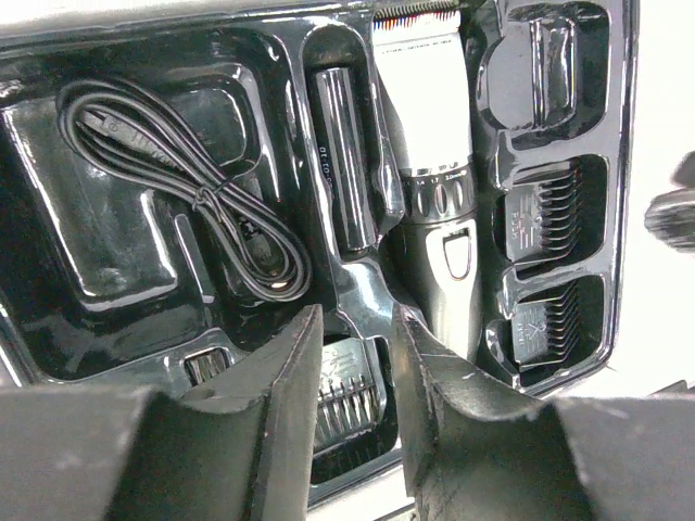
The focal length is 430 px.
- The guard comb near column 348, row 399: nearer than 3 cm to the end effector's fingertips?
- No.
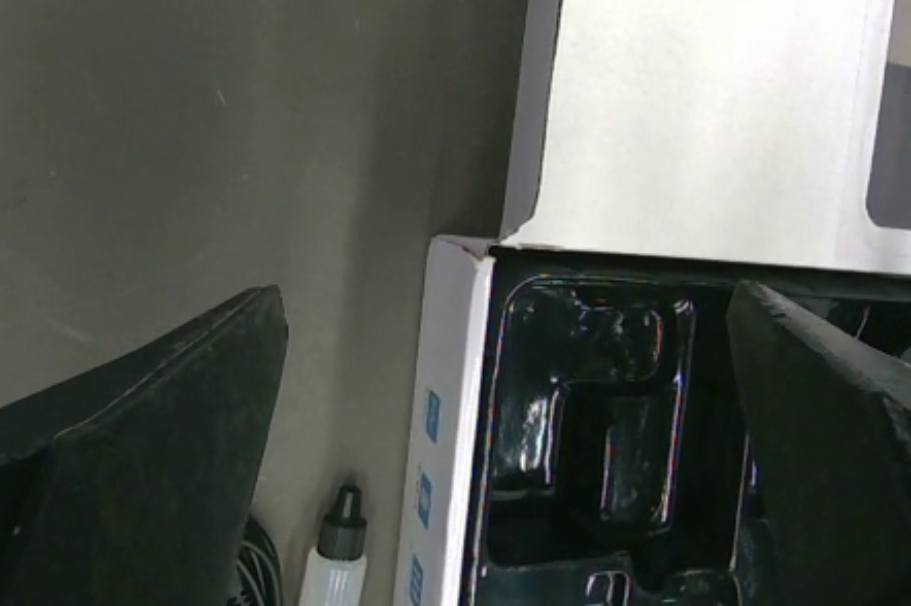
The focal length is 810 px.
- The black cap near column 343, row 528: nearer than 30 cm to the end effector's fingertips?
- Yes.
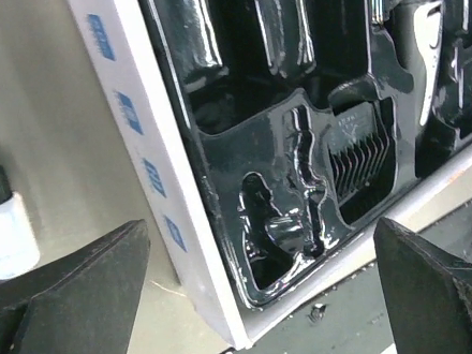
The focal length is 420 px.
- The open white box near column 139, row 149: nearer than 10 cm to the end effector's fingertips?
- Yes.
